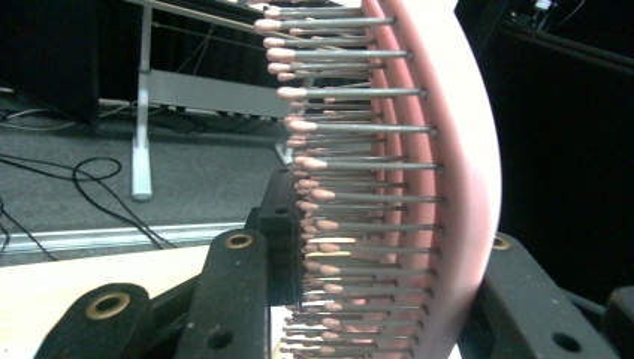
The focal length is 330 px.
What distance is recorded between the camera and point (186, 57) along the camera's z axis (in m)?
1.478

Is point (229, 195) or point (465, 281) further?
point (229, 195)

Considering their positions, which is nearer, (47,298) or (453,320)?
(453,320)

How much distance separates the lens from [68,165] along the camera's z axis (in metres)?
1.297

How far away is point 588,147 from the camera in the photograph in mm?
986

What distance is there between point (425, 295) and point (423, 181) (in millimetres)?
24

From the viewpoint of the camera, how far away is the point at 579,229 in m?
0.993

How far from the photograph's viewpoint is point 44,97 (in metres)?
1.336

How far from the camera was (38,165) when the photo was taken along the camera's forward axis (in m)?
1.247

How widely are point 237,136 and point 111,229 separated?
37.02 inches

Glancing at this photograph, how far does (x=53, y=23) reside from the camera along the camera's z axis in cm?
115.9

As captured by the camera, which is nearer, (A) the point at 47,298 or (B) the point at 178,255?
(A) the point at 47,298

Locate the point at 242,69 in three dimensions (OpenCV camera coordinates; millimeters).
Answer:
(-370, -552, 1619)

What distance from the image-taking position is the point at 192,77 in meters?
1.468

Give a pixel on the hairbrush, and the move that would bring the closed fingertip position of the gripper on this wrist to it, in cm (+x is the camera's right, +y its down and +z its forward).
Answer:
(455, 150), offset (1.5, -1.3, -5.7)

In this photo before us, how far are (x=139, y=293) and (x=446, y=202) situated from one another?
6.0 centimetres

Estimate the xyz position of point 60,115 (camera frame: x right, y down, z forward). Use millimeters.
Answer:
(-1228, -308, 1542)

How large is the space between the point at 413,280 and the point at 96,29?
1478 mm
